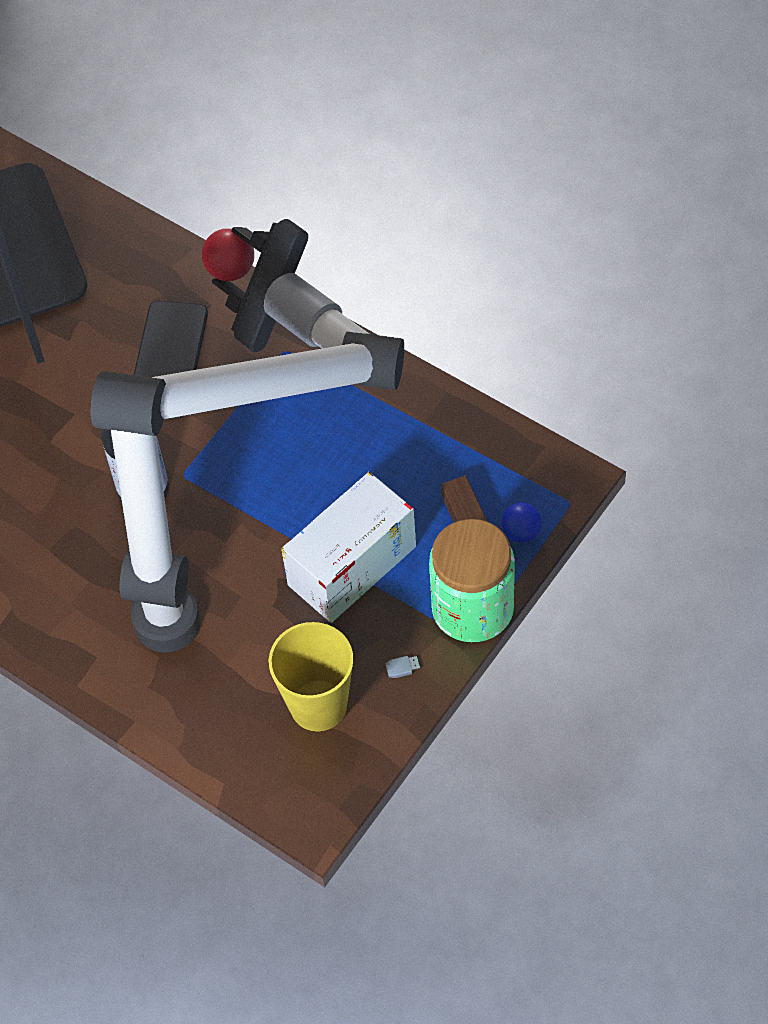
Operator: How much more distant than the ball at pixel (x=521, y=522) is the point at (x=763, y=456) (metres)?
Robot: About 0.82 m further away.
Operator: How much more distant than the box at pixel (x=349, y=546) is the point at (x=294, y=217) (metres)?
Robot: About 1.13 m further away.
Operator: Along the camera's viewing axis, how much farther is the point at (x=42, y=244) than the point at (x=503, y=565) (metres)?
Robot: 0.37 m farther.
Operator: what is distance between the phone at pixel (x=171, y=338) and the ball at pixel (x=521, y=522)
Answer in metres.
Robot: My estimate is 0.48 m.
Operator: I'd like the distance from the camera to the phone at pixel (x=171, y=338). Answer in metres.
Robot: The depth is 2.45 m.
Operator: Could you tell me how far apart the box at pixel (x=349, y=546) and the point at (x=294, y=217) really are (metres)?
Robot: Looks like 1.24 m.
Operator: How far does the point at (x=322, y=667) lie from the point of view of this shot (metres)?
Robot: About 2.21 m from the camera.
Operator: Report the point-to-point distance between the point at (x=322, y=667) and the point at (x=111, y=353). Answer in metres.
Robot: About 0.49 m, straight-line.
